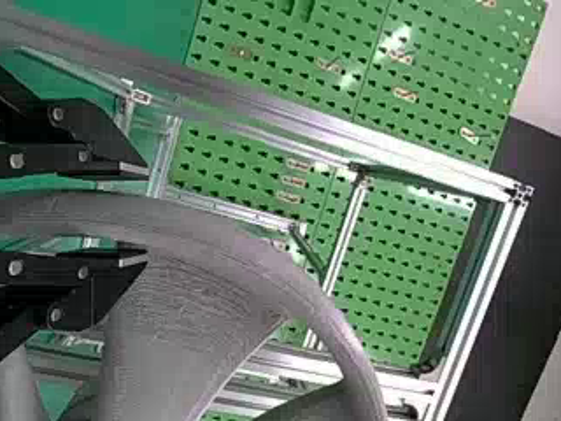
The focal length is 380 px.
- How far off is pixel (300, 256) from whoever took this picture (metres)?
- In this image, the depth of pixel (300, 256) is roughly 1.177 metres.
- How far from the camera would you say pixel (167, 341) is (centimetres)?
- In camera coordinates, pixel (167, 341) has a depth of 19.9 centimetres.
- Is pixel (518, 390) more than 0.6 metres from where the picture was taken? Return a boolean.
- True
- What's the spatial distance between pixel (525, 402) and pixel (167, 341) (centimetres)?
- The segment joining pixel (525, 402) and pixel (167, 341) has a length of 179.8 centimetres.
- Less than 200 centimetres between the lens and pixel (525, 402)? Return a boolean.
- True
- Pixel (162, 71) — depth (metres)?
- Pixel (162, 71) is at a depth of 0.261 metres.
